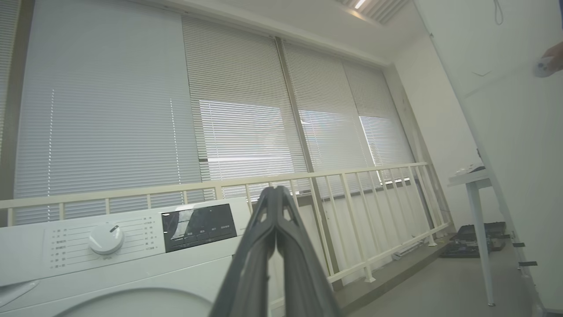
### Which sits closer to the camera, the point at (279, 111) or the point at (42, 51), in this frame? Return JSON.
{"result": "point at (42, 51)"}

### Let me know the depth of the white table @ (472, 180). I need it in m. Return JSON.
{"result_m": 1.056}

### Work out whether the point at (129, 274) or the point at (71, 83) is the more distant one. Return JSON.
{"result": "point at (71, 83)"}

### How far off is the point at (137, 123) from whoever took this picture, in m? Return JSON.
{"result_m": 1.239}

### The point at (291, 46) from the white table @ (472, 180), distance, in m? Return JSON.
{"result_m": 1.826}

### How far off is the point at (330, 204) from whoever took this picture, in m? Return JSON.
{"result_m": 1.740}

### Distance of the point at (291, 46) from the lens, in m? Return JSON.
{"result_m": 2.152}

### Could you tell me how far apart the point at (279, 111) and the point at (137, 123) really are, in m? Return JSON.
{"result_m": 1.010}

